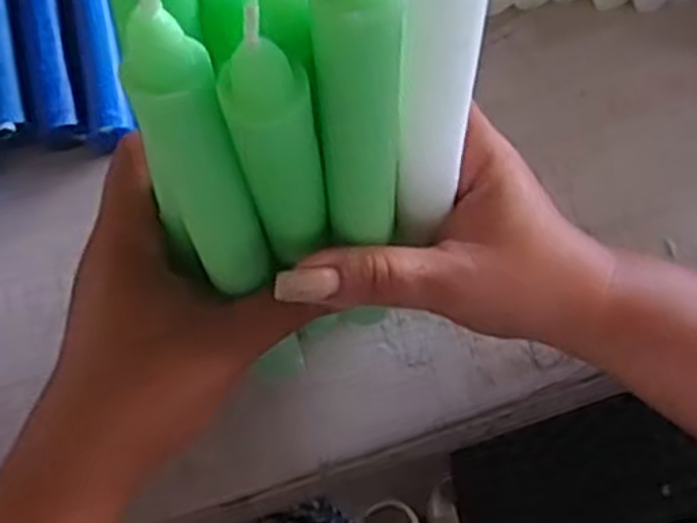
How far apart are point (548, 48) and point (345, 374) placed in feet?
0.687

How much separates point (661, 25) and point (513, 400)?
0.232m

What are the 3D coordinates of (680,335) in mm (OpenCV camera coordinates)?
(124, 28, 306)

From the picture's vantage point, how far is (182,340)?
0.293 meters

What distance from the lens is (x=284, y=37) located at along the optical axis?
212 millimetres

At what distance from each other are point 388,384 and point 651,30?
0.815 feet

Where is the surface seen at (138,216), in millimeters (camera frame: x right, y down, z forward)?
(-68, -16, 294)

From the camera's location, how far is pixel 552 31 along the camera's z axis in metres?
0.448

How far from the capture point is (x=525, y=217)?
29.2 centimetres

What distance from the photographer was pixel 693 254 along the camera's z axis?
397 millimetres

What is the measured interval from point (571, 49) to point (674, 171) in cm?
9.0

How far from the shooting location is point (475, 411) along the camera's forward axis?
0.378 meters

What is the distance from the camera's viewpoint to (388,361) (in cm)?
38.5

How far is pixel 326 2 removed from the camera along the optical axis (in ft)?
0.627

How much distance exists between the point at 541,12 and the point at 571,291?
0.219 m

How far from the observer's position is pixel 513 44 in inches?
17.47

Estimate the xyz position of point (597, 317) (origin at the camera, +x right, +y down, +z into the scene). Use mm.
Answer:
(92, 21, 303)
